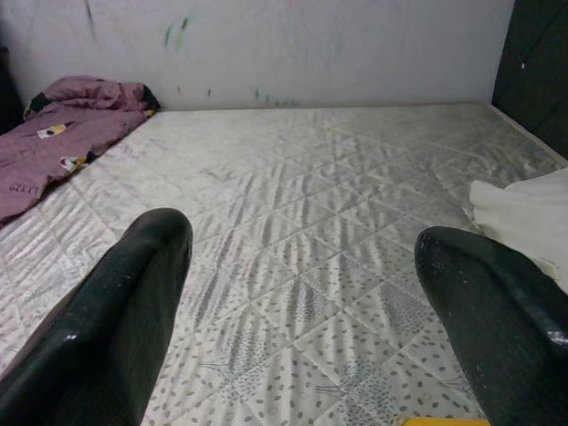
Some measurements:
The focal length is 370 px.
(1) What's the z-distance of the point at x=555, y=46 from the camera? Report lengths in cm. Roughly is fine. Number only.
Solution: 95
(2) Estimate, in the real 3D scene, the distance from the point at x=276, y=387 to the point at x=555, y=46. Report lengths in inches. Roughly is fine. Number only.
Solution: 43
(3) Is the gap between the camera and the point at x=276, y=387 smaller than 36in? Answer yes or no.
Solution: yes
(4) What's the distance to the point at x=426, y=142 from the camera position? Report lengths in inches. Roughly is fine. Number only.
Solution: 42
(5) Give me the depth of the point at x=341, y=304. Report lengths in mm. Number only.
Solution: 563
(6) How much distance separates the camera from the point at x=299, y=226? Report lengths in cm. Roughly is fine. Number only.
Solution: 74
